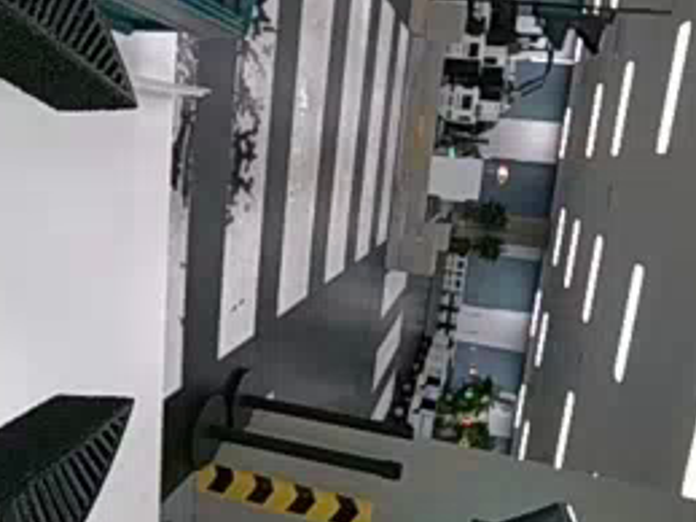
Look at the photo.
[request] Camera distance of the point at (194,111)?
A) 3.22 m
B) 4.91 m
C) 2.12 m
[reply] C) 2.12 m
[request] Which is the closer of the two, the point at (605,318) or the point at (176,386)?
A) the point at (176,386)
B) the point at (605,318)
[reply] A) the point at (176,386)
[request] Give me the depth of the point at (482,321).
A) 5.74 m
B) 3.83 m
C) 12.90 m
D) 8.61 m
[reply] C) 12.90 m
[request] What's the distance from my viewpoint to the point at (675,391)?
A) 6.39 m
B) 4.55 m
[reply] B) 4.55 m
